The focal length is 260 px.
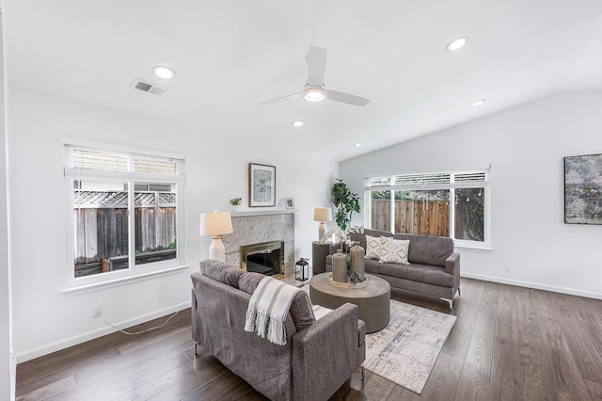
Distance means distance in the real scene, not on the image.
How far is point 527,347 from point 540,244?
2389mm

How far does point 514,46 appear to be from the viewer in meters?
2.56

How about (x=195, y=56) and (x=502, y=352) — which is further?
(x=502, y=352)

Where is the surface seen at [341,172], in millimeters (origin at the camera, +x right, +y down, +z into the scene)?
(1046, -709, 6527)

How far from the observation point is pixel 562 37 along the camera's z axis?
8.31 ft

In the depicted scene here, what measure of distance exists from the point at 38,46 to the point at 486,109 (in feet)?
18.1

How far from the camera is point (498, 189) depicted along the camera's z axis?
448cm

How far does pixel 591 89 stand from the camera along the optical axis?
3750 millimetres

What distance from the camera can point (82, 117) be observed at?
104 inches

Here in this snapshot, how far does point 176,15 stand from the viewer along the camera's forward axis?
1.67m

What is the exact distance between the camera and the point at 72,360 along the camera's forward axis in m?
2.38

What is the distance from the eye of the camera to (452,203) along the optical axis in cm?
501

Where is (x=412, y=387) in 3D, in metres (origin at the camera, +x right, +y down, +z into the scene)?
(0.88, 1.48, 2.03)

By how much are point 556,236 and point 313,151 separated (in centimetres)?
430

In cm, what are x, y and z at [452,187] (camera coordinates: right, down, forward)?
(295, -25, 496)

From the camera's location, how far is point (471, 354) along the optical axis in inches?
96.3

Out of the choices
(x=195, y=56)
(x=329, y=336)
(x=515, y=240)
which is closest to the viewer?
(x=329, y=336)

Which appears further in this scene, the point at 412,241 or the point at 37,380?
the point at 412,241

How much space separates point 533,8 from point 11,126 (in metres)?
4.57

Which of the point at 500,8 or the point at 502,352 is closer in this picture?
the point at 500,8

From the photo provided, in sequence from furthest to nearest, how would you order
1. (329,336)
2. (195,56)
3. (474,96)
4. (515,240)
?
(515,240), (474,96), (195,56), (329,336)

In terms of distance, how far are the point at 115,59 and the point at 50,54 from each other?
42 centimetres

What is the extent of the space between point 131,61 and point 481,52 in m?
3.21
